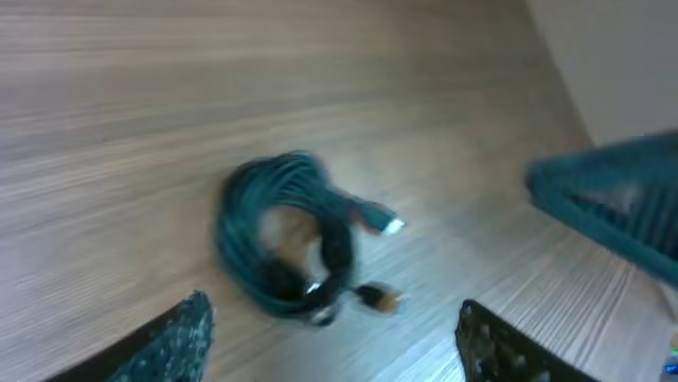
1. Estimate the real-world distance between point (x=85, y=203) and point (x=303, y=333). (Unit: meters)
approximately 0.169 meters
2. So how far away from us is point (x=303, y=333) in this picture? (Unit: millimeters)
approximately 257 millimeters
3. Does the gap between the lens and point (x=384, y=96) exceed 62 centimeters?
no
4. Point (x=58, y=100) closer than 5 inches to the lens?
no
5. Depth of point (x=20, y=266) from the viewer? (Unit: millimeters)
approximately 183 millimeters
